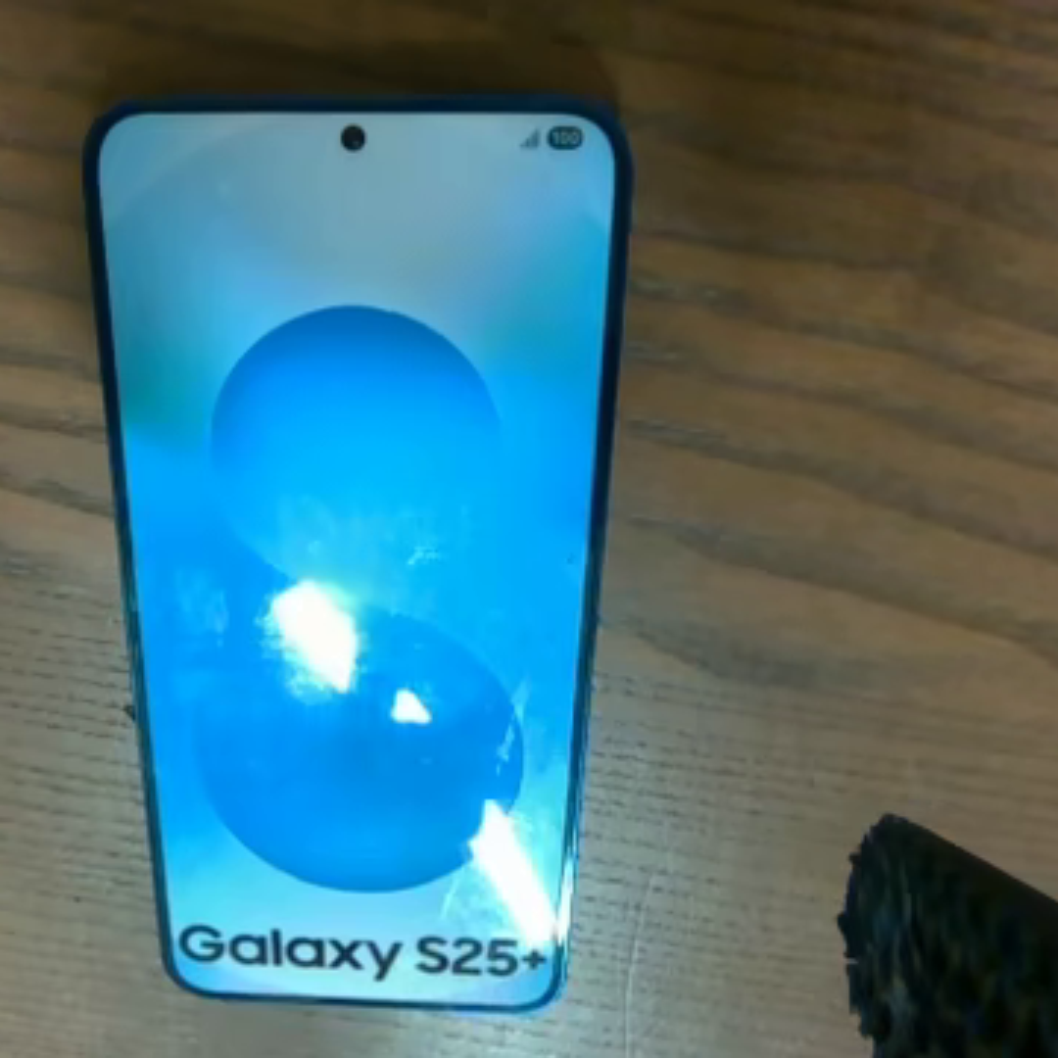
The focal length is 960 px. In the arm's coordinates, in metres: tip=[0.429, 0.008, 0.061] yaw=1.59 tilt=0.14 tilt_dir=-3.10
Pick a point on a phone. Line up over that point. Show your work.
Phone: pixel (362, 251)
Where the gripper would land: (393, 624)
Gap right in the image ≈ -0.005 m
Gap up in the image ≈ 0.057 m
Image right, in the arm's axes = (cos(yaw), sin(yaw)) = (cos(1.59), sin(1.59)) = (-0.019, 1.000)
Image up, in the arm's axes = (-sin(yaw), cos(yaw)) = (-1.000, -0.019)
Move = gap right · image right + gap up · image up = -0.005 · (-0.019, 1.000) + 0.057 · (-1.000, -0.019) = (-0.057, -0.006) m
Target = tip + move = (0.429, 0.008) + (-0.057, -0.006) = (0.372, 0.002) m
Length of the move = √((-0.057)² + (-0.006)²) = 0.057 m
Lined up already (within 0.02 m)? 0.057 ≥ 0.02, so no
